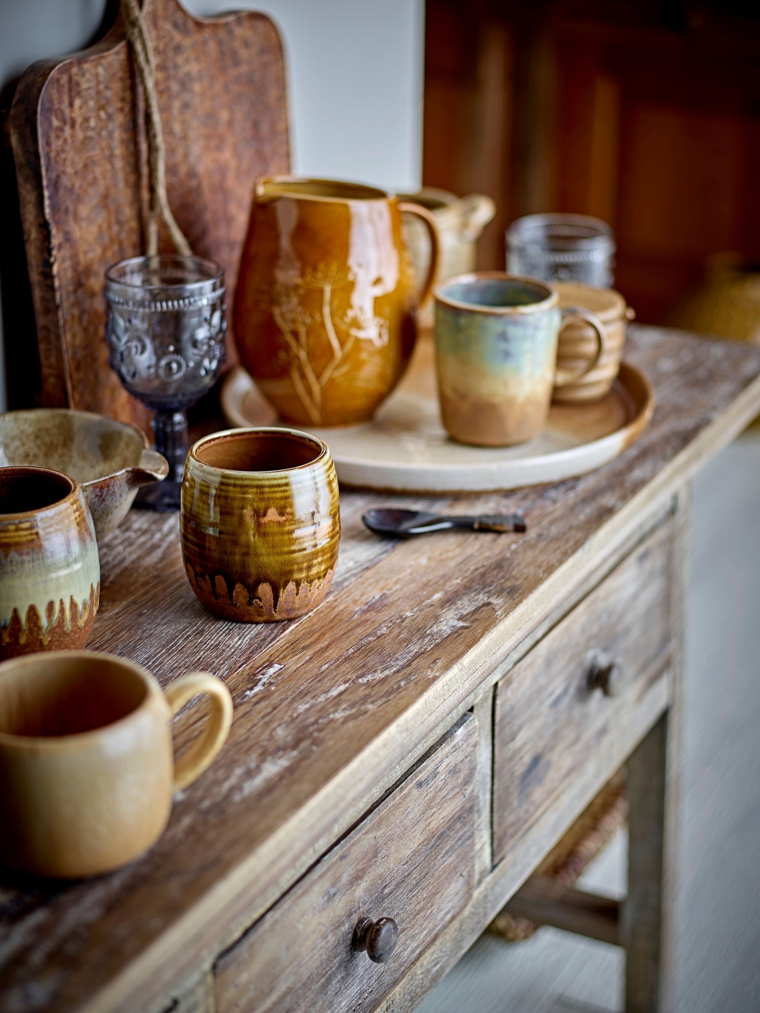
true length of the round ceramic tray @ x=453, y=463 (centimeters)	27.5
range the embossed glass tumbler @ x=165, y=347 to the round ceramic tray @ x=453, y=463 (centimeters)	20.1
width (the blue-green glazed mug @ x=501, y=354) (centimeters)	11.2
